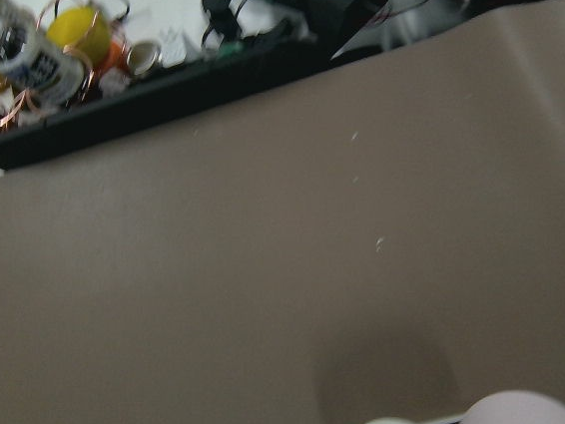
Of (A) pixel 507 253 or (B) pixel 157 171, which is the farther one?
(B) pixel 157 171

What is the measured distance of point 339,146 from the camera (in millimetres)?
440

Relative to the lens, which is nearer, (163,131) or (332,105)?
(332,105)

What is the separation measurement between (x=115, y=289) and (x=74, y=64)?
28.3 centimetres

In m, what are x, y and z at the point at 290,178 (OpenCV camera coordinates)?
(0.008, -0.033, 0.447)

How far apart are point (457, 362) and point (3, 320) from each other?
1.499 feet

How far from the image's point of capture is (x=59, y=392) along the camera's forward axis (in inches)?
17.99

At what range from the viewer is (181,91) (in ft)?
1.586

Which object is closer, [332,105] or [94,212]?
[332,105]

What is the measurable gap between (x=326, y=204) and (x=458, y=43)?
0.639 feet

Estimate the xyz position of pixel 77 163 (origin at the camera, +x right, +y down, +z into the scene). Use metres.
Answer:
(-0.232, -0.055, 0.532)

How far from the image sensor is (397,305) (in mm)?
384

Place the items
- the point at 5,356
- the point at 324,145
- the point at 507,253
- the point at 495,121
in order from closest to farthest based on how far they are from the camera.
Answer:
1. the point at 507,253
2. the point at 495,121
3. the point at 324,145
4. the point at 5,356

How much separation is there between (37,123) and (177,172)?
0.169m

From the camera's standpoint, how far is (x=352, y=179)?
427 millimetres

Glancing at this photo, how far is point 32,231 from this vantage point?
0.524 m

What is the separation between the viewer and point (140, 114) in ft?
1.638

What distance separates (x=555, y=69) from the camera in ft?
1.305

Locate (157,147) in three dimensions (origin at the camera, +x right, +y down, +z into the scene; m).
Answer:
(-0.135, -0.070, 0.505)

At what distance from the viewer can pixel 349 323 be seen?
1.286 feet

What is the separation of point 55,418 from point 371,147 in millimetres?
398

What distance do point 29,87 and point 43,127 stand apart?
62 millimetres

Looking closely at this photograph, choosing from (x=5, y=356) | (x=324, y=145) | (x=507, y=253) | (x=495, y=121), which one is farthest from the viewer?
(x=5, y=356)
